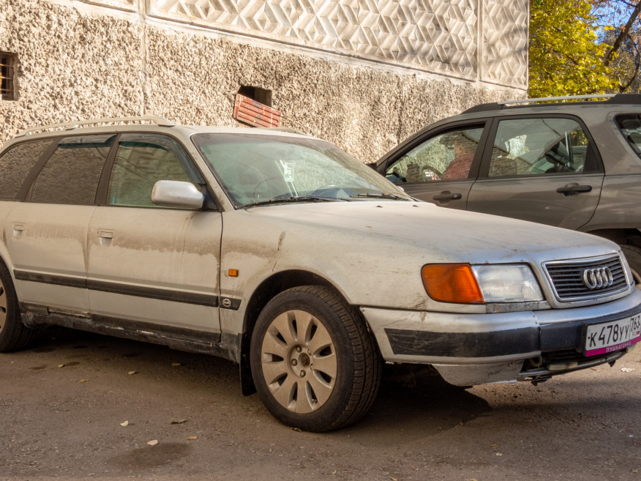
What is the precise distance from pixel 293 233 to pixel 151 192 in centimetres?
99

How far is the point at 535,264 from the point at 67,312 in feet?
9.66

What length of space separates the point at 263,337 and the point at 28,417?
1.31 metres

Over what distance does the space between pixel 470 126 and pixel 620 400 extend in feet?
9.84

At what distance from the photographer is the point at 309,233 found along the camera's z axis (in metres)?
3.96

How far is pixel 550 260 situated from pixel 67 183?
124 inches

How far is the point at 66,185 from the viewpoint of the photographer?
5310mm

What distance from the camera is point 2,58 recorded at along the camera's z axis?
7.44 m

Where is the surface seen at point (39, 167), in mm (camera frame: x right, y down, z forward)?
(-1925, -502, 5588)

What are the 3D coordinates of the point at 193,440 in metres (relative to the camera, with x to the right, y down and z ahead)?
(-0.59, 0.94, 3.82)

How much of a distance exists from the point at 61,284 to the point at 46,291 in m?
0.19

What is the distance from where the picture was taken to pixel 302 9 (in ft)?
32.4

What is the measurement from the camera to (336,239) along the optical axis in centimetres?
386

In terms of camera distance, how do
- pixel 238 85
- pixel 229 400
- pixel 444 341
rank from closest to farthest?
pixel 444 341 → pixel 229 400 → pixel 238 85

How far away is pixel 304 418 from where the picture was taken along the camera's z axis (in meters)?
3.88

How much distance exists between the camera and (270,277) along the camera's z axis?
406 centimetres

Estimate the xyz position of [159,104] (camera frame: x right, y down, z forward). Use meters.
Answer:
(-1.68, -1.41, 8.48)

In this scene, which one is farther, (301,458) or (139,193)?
(139,193)

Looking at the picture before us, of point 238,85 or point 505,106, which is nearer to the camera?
point 505,106

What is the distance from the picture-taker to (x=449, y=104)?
12.1m

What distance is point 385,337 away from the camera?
12.0 ft

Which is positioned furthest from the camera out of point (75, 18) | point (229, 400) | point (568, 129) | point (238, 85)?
point (238, 85)

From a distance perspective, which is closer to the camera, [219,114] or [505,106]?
[505,106]
